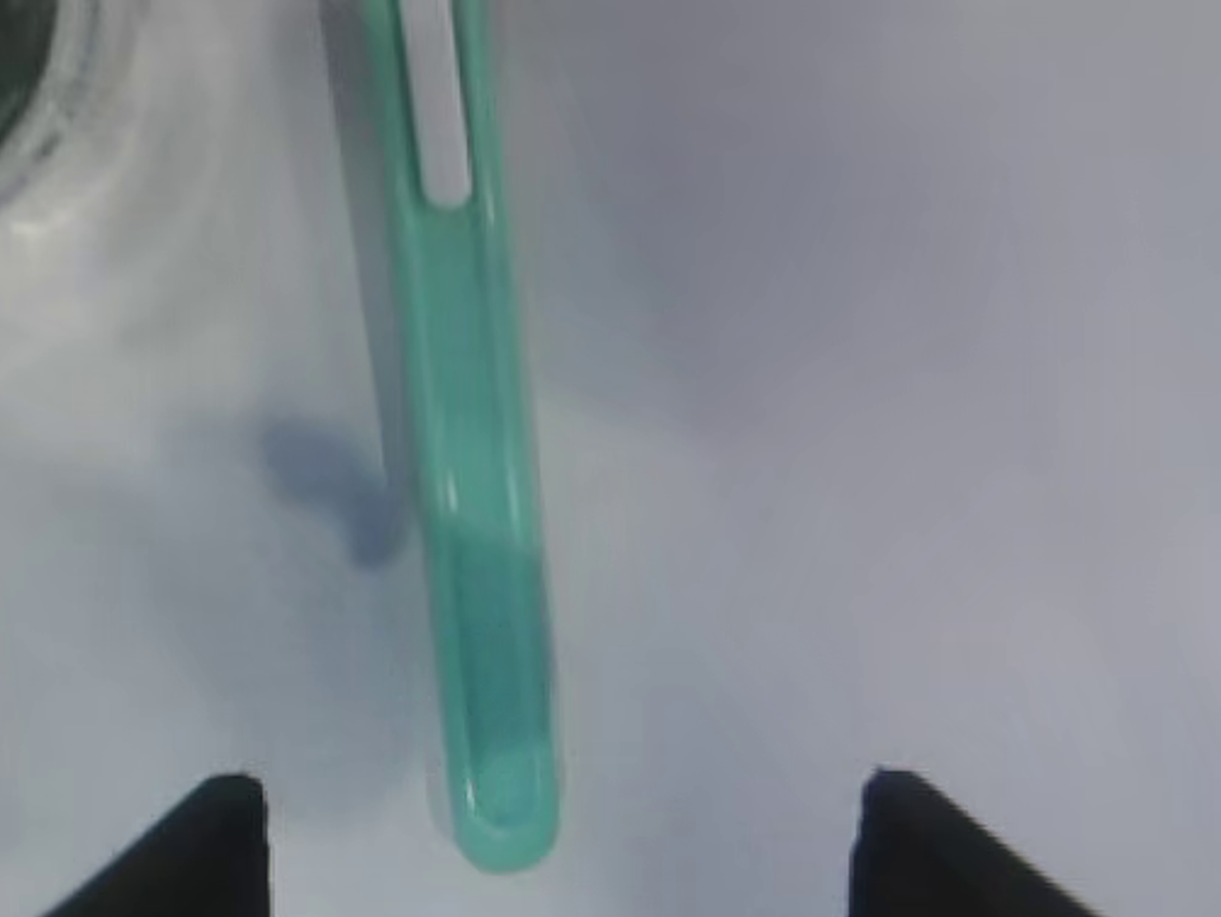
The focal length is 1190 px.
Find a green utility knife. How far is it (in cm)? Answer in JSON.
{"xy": [429, 42], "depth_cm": 14.2}
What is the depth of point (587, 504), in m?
0.168
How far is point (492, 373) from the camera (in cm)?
15.4
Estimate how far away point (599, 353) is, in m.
0.164
